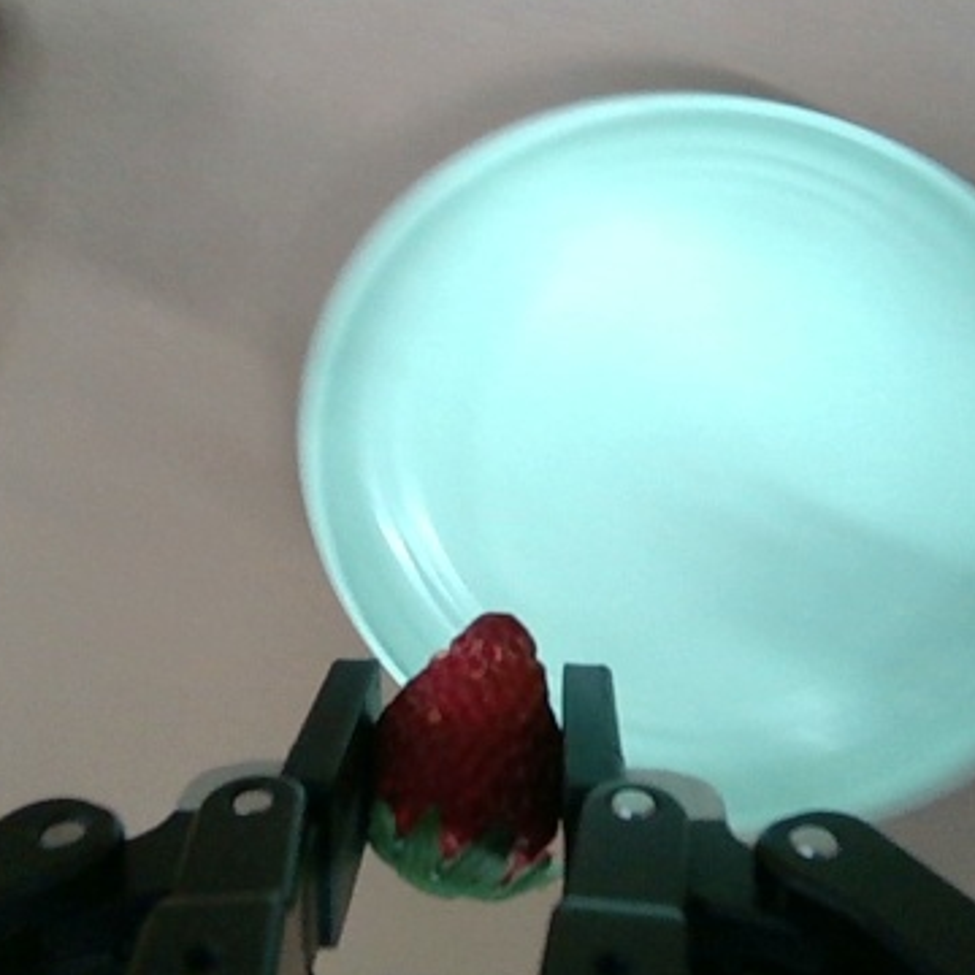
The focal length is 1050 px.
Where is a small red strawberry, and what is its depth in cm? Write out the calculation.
Position in the image: (467, 740)
Edge pixels: (461, 893), (477, 618)
Apparent span = √((477 - 461)² + (893 - 618)²) = 275 px
Real span ≈ 3.7 cm
Distance from the camera = focal length · real span / apparent span = 1050 · 3.7 / 275 = 14.1 cm
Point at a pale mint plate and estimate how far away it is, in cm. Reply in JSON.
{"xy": [702, 383], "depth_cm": 26.9}
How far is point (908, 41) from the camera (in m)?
0.239
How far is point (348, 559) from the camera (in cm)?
29.2
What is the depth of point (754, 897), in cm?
10.9
